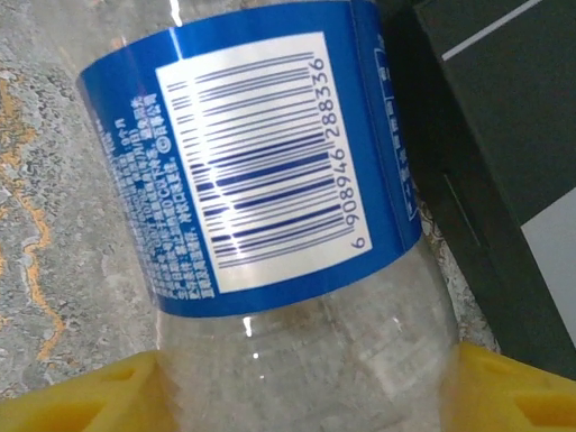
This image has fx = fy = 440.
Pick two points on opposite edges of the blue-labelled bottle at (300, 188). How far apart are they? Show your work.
Real size ≈ 4.7 cm
Edges: (132, 225), (406, 166)
Size in pixels = √((406 - 132)² + (225 - 166)²) = 280 px
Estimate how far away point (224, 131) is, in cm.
6.0
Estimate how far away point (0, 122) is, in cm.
10.4
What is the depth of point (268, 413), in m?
0.070
